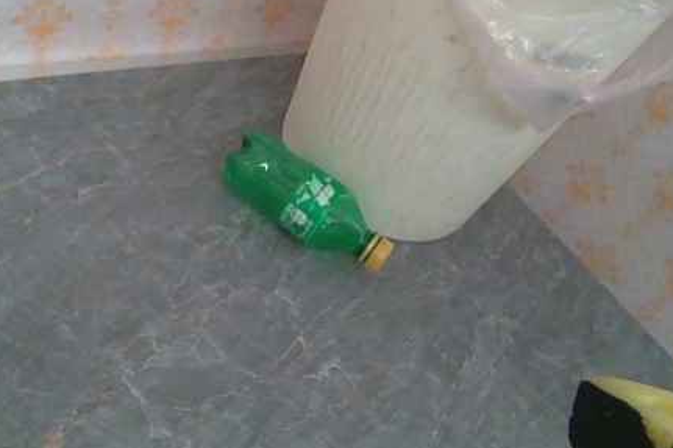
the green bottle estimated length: 15.5 centimeters
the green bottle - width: 6.3 centimeters
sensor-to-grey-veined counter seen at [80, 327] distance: 43.1 centimeters
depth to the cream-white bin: 49.2 centimeters
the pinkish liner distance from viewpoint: 39.1 centimeters
